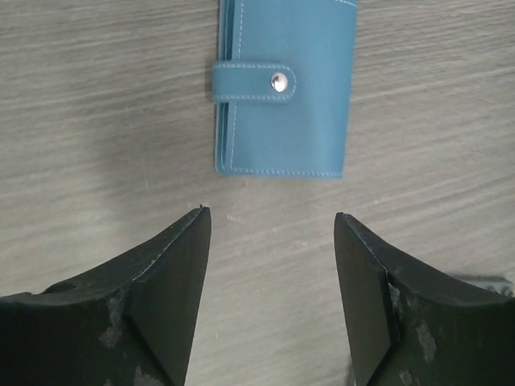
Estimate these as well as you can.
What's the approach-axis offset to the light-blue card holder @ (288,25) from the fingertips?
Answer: 11.3 cm
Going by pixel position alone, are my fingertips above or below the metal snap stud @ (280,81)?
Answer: below
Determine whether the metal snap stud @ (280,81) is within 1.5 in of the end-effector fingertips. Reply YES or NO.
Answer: NO
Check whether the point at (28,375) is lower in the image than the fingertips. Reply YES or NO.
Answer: YES
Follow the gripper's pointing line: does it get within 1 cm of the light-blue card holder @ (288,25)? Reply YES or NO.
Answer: NO
